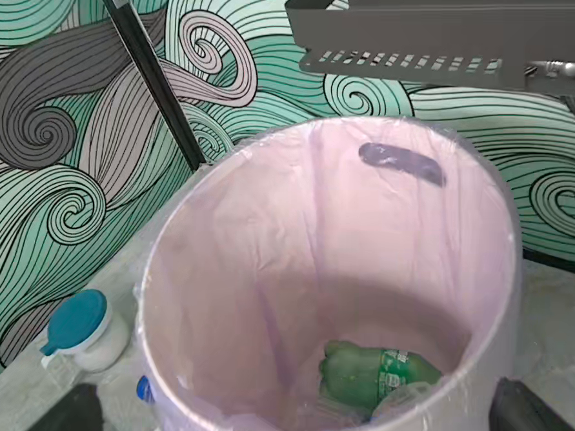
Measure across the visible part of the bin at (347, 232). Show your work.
Physical size ≈ 22.8 cm
Opposite edges: (137, 332), (515, 332)
Size in pixels = 515 - 137 = 378 px
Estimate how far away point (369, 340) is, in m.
0.528
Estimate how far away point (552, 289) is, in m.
0.542
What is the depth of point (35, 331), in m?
0.774
